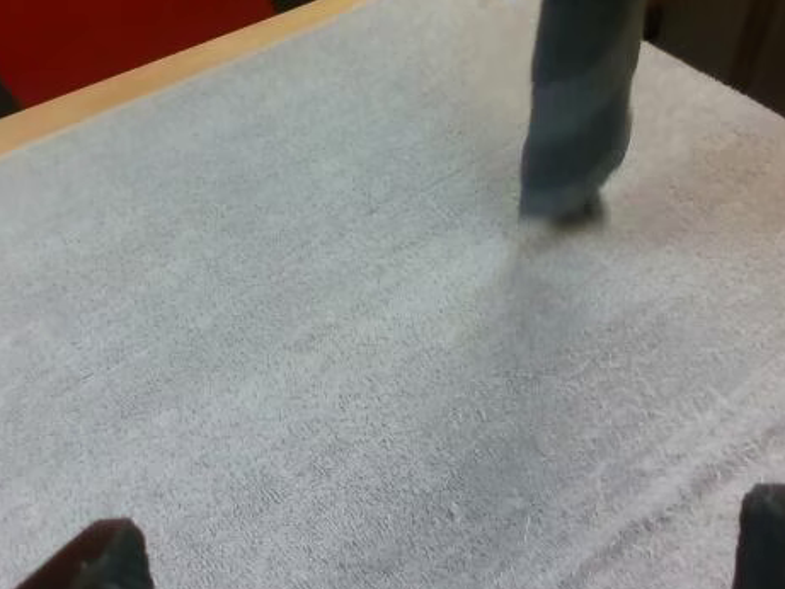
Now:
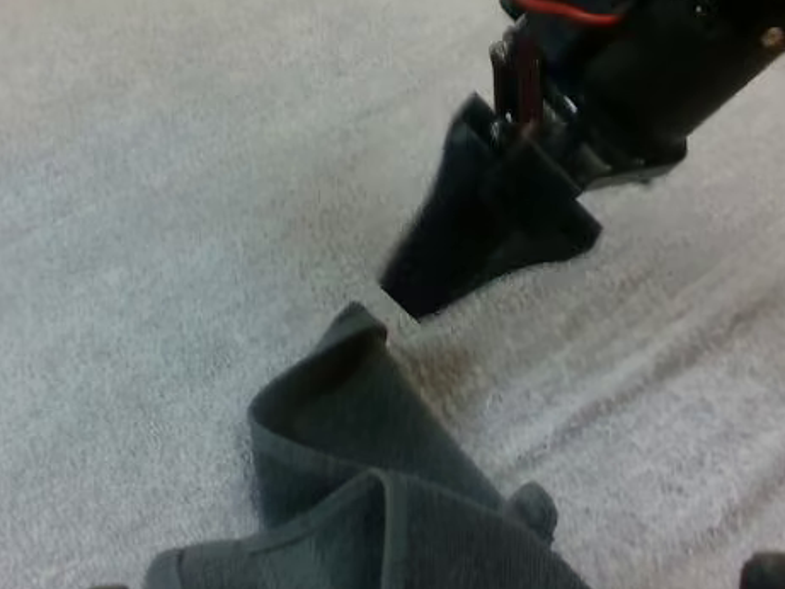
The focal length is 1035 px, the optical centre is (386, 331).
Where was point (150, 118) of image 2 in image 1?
[195, 264]
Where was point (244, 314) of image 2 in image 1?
[289, 449]
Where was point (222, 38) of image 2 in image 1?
[259, 184]
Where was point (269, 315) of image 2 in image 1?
[313, 449]
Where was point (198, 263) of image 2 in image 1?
[244, 401]
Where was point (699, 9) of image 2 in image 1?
moved
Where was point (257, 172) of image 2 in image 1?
[297, 310]
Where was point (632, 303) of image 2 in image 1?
[665, 421]
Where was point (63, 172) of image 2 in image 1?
[115, 321]
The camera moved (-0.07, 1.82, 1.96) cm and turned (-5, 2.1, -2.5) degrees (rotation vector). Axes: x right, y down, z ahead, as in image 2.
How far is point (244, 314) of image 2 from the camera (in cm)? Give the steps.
In image 1: (289, 449)
Lens distortion: small
With the camera's turn undone = (289, 449) rotated by (5, -2.1, 2.5) degrees = (248, 353)
Parallax in y = 353 - 314 = 39 px
Pixels from centre = 353 - 331 = 22 px
Depth = (focal length * move down - pixels from centre * move ahead) / parallax = (1035 * 1.82 - 22 * 1.96) / 39 = (1883.7 - 43.12) / 39 = 1840.58 / 39 = 47.2 cm
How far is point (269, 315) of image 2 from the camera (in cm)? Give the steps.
In image 1: (313, 449)
Lens distortion: small
With the camera's turn undone = (313, 449) rotated by (5, -2.1, 2.5) degrees = (272, 354)
Parallax in y = 354 - 315 = 39 px
Pixels from centre = 354 - 331 = 23 px
Depth = (focal length * move down - pixels from centre * move ahead) / parallax = (1035 * 1.82 - 23 * 1.96) / 39 = (1883.7 - 45.08) / 39 = 1838.62 / 39 = 47.1 cm
